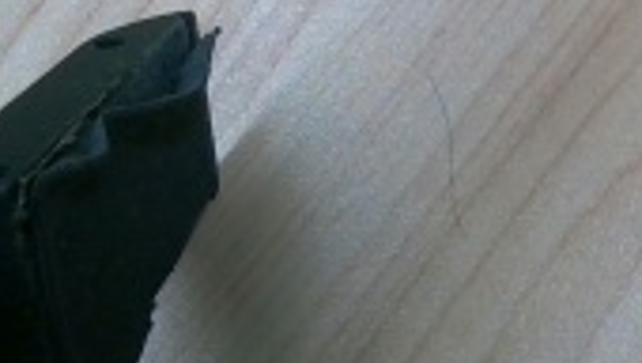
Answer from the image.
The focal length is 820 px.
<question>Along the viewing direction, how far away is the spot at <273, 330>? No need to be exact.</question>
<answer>Roughly 10 centimetres.</answer>
